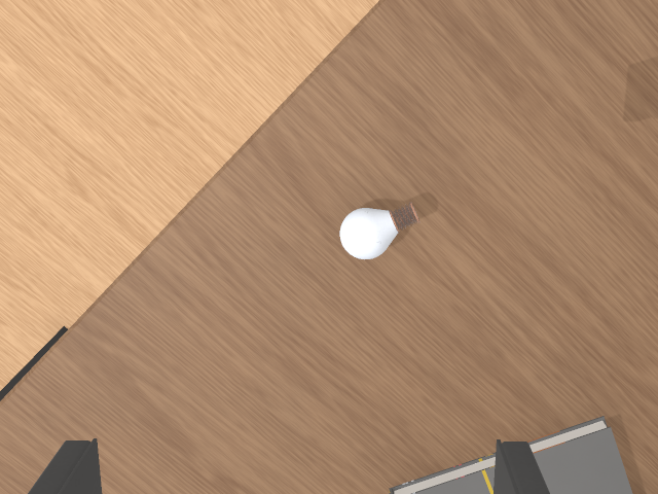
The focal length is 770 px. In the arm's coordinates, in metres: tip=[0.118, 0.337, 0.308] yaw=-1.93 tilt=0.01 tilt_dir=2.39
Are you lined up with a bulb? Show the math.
Bulb: pixel (373, 230)
Going straight down, the gripper lands at: (335, 196)
Error right in the picture ~ 0.019 m
Error up in the picture ~ -0.011 m
Picture right, in the arm's axes = (cos(yaw), sin(yaw)) = (cos(-1.93), sin(-1.93)) = (-0.352, -0.936)
Picture up, in the arm's axes = (-sin(yaw), cos(yaw)) = (0.936, -0.352)
Move = error right * picture right + error up * picture up = 0.019 * (-0.352, -0.936) + (-0.011) * (0.936, -0.352) = (-0.017, -0.014) m
Goal = tip + move = (0.118, 0.337) + (-0.017, -0.014) = (0.101, 0.323) m
Length of the move = sqrt((-0.017)**2 + (-0.014)**2) = 0.022 m
Lined up (within 0.02 m)? 0.022 >= 0.02, so no
